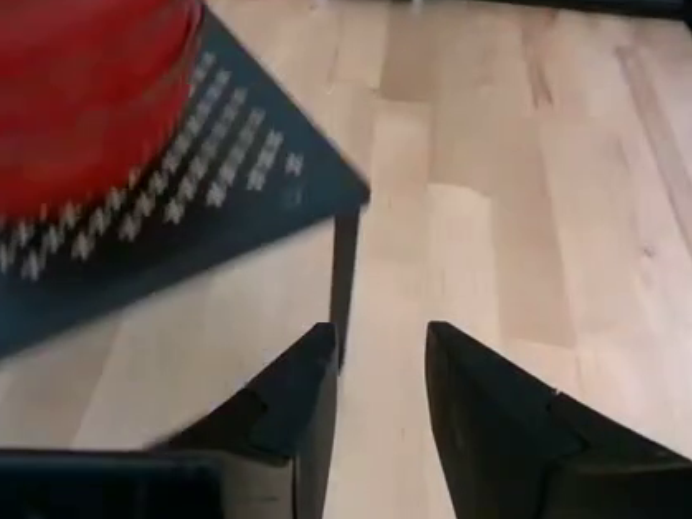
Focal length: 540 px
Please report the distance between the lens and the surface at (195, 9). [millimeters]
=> 153
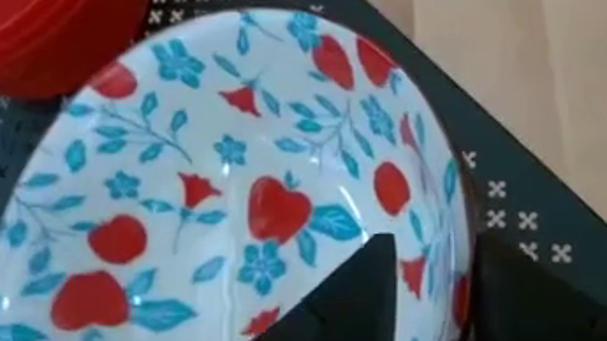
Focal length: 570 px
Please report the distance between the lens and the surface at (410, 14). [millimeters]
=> 421
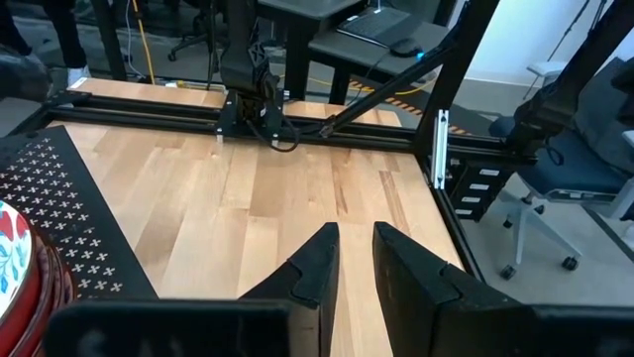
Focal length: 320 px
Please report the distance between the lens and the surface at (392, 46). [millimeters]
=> 1016
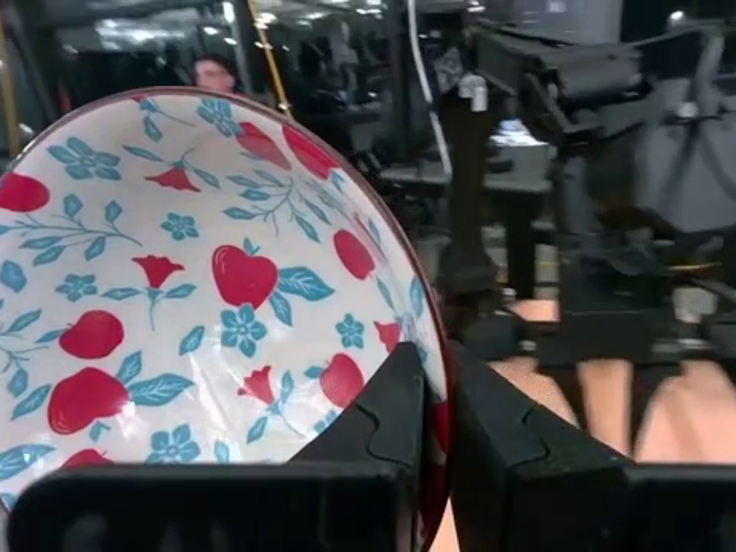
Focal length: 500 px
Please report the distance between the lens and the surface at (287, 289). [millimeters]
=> 148
